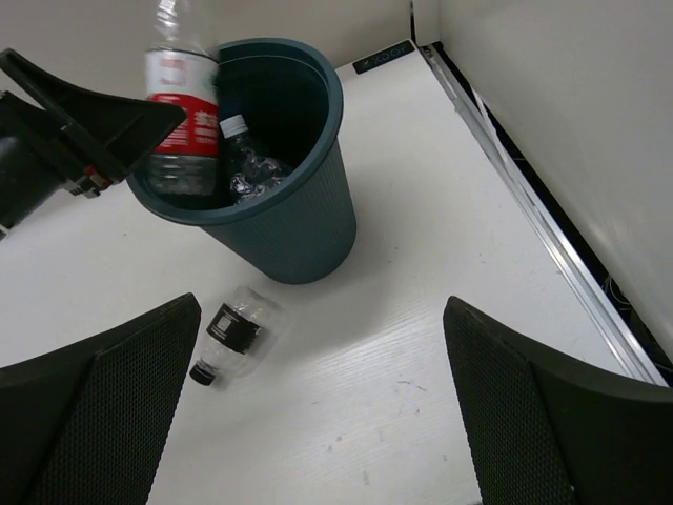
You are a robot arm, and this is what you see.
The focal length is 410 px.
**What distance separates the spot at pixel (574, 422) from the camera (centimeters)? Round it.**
Approximately 7 cm.

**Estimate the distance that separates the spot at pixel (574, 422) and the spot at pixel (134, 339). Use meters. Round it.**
Approximately 0.10 m.

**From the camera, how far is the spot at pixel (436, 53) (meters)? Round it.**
Approximately 0.74 m.

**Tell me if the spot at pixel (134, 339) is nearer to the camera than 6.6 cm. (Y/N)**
N.

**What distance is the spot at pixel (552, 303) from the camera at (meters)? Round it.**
Approximately 0.49 m.

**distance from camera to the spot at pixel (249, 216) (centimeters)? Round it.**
Approximately 35 cm.

